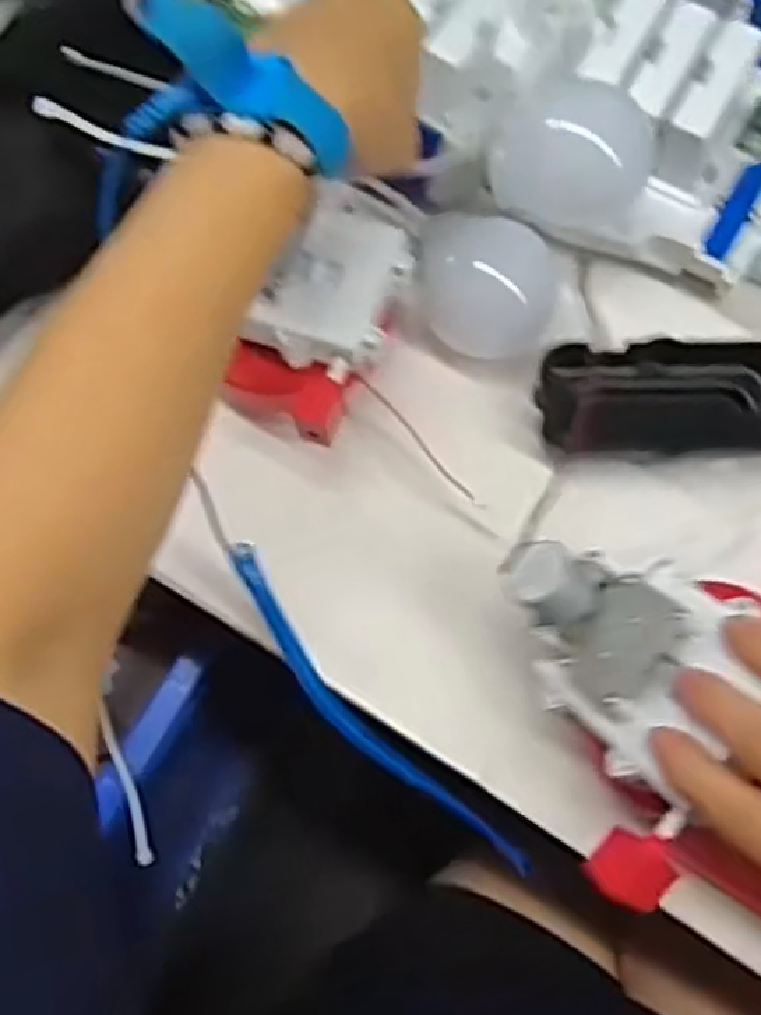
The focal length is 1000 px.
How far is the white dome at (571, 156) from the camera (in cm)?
43.4
